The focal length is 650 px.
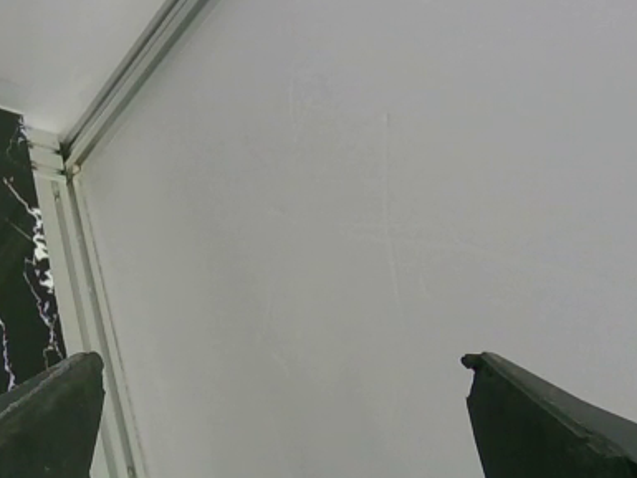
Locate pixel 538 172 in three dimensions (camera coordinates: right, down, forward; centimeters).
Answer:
(13.3, -3.9, 40.1)

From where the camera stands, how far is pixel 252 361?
534mm

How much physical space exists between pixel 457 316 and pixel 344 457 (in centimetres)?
13.4

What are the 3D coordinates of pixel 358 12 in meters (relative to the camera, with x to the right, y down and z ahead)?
(0.030, -0.174, 0.512)

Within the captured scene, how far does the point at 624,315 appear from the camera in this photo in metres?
0.356

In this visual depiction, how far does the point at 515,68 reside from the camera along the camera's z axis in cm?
42.0

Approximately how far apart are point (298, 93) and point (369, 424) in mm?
271

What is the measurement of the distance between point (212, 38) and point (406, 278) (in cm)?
32.3

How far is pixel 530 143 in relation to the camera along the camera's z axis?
40.7cm

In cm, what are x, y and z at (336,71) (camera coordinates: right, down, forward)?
(1.4, -13.0, 51.7)

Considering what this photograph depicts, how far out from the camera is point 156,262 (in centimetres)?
63.5

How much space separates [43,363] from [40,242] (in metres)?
0.132

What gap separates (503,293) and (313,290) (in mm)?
154

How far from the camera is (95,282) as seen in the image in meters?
0.668

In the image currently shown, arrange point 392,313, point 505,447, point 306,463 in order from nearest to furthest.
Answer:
point 505,447 < point 392,313 < point 306,463

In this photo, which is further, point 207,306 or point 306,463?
point 207,306

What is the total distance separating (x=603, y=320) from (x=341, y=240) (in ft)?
0.641

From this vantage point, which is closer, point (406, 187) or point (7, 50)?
point (406, 187)

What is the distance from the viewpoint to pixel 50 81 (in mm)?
683

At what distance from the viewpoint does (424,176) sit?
0.452 m

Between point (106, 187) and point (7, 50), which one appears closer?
point (7, 50)

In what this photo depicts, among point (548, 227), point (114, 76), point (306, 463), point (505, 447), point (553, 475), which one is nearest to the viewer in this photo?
point (553, 475)

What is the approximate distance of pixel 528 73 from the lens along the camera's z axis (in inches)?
16.30
